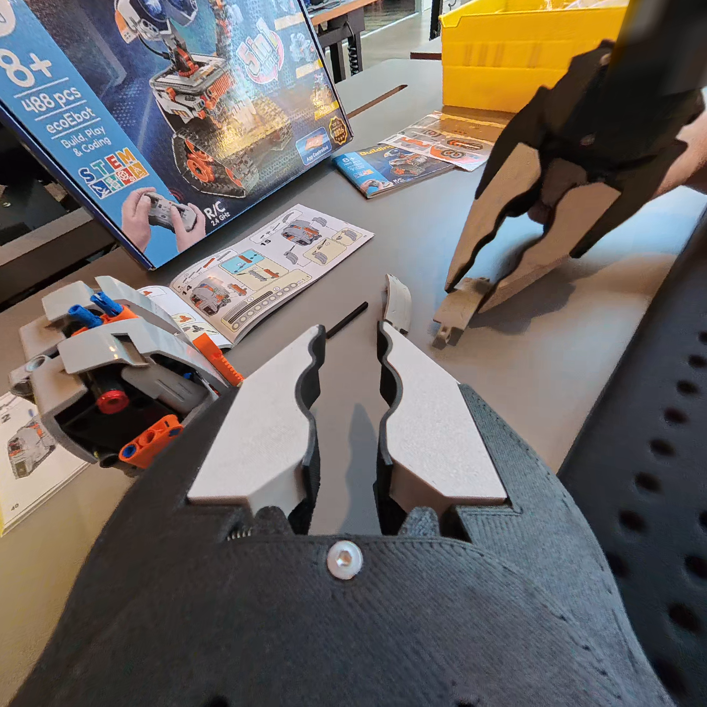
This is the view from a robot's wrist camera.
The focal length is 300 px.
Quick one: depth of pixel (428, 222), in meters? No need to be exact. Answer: Around 0.32 m.
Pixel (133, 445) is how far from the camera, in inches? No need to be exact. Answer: Around 5 in.
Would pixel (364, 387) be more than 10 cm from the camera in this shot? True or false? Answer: True.
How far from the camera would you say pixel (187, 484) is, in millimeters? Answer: Around 66 mm.
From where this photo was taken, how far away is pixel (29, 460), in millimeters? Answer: Around 212 mm.
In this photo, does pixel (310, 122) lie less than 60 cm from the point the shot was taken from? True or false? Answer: True.
